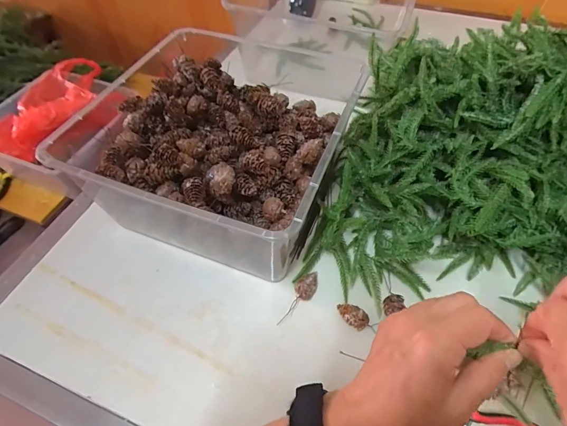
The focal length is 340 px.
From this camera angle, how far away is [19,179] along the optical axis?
33.83 inches

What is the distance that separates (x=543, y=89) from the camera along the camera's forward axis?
0.378 m

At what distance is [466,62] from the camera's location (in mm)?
425

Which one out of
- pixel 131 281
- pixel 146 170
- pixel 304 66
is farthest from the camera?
pixel 304 66

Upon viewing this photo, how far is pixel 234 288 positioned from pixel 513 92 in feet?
1.354

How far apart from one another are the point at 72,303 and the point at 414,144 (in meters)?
0.447

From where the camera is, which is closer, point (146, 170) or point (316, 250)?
point (146, 170)

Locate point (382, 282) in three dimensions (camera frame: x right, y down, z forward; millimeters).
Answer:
(121, 85, 418)

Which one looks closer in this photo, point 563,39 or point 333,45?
point 563,39

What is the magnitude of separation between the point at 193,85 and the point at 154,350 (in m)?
0.348

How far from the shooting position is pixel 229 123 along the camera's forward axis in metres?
0.464

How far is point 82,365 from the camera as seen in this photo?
36.5 centimetres

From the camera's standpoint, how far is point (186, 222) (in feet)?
1.254

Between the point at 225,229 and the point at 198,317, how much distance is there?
116 mm

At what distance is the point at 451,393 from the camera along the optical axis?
214 millimetres

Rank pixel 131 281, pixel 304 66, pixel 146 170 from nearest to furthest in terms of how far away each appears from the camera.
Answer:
pixel 146 170 → pixel 131 281 → pixel 304 66

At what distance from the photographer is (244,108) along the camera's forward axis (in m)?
0.480

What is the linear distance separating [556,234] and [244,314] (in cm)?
36.2

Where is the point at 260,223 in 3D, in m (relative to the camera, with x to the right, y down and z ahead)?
(-0.026, 0.012, 0.394)

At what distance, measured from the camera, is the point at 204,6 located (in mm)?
1081

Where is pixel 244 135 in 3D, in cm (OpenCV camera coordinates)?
(-4.9, -9.7, 42.5)

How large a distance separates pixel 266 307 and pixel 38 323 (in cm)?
26.1
